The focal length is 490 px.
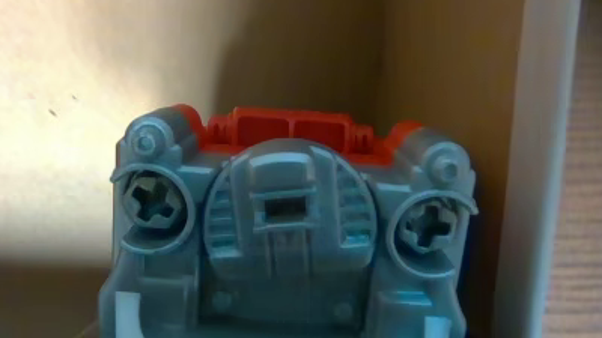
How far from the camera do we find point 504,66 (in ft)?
0.288

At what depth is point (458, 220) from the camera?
7.4 centimetres

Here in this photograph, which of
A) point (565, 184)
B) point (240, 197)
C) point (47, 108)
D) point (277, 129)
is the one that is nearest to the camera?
point (240, 197)

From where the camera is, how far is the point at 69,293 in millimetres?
168

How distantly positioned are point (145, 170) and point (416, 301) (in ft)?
0.145

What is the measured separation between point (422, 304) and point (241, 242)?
0.028 metres

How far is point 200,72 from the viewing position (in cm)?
16.3

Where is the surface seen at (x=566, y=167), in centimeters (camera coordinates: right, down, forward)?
(9.6, 0.0, 18.2)

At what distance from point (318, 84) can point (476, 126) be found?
7.8cm

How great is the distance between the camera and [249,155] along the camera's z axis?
7.2cm

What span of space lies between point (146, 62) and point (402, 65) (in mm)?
83

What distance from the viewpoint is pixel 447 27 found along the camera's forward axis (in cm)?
11.7

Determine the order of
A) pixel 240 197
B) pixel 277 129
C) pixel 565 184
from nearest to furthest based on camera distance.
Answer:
pixel 240 197
pixel 277 129
pixel 565 184

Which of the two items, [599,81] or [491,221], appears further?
[599,81]

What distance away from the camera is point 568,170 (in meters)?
0.183

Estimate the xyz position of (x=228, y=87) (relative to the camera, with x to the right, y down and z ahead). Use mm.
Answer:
(-25, -27, 165)

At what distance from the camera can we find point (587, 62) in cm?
17.8

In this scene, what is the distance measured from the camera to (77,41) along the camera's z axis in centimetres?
15.9

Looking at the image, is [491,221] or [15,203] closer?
[491,221]

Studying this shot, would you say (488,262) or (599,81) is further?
(599,81)

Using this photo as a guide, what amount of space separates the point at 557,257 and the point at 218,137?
0.151m

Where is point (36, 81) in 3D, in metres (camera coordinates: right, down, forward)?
(-0.089, -0.029, 0.159)
